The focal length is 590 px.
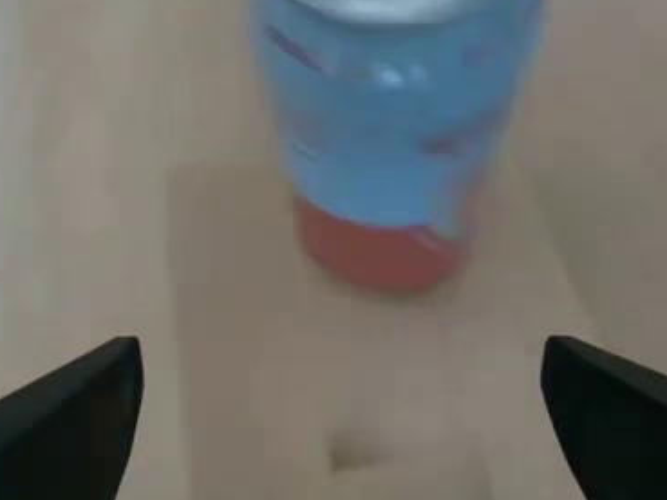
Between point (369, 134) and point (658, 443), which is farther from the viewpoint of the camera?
point (369, 134)

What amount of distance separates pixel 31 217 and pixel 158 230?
59mm

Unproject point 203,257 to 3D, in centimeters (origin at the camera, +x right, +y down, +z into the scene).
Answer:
(-5.1, 0.3, 22.6)

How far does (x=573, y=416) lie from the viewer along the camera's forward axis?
10.0 centimetres

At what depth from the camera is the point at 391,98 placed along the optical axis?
0.13m

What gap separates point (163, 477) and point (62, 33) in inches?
8.80

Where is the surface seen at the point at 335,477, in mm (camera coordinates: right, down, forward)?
(0, 73, 188)

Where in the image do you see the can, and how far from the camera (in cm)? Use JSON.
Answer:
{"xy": [393, 109], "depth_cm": 13.4}

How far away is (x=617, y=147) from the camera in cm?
23.2

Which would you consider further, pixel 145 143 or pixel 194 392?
pixel 145 143

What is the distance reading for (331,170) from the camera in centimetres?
15.8

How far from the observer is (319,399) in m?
0.20

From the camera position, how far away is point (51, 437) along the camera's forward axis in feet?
0.22

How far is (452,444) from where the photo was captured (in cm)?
19.0

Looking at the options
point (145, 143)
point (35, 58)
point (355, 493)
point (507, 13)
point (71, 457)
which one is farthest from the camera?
point (35, 58)

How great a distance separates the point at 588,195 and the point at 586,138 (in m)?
0.03

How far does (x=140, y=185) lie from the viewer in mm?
244

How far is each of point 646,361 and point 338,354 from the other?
0.327 ft
